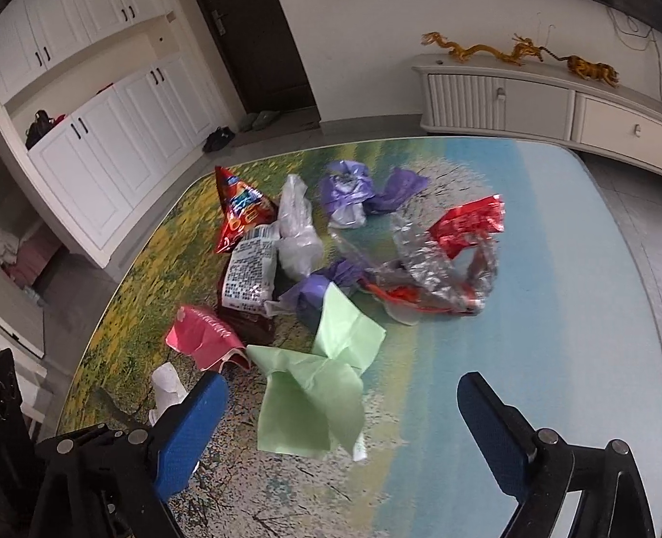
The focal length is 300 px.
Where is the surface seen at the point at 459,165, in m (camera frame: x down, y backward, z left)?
(-0.112, -0.279, -0.134)

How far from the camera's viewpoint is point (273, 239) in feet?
0.763

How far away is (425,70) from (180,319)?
1112mm

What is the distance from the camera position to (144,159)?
1634 millimetres

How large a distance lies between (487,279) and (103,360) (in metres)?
0.378

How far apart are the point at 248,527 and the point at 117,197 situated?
2019 mm

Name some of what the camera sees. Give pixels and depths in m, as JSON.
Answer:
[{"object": "pink box", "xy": [204, 338], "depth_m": 0.181}, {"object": "white tissue", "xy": [168, 384], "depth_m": 0.146}, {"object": "green paper", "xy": [314, 405], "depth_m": 0.125}, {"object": "red snack bag", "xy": [240, 209], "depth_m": 0.256}]

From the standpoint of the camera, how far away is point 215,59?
1.815 m

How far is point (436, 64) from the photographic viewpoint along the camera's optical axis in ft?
2.812

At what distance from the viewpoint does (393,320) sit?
187mm

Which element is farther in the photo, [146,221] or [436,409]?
[146,221]

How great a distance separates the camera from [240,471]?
0.145 meters

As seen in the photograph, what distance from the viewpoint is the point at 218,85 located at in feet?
6.369

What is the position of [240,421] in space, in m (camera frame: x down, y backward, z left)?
(0.098, -0.168, 0.061)

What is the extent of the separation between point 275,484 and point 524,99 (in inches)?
48.98

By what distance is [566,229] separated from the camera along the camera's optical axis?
0.620ft

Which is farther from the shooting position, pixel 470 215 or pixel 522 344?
pixel 470 215

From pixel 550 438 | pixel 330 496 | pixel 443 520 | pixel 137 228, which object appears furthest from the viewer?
pixel 137 228
